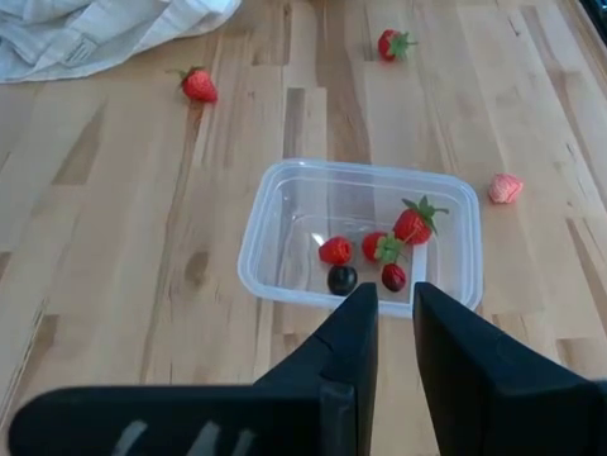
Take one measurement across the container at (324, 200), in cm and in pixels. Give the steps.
Actual size ≈ 18.4 cm
Edges: (248, 225), (481, 252)
Size in the image = sqrt((481 - 248)^2 + (252 - 225)^2) = 235 px
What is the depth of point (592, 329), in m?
0.327
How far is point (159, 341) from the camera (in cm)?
30.5
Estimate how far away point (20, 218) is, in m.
0.354
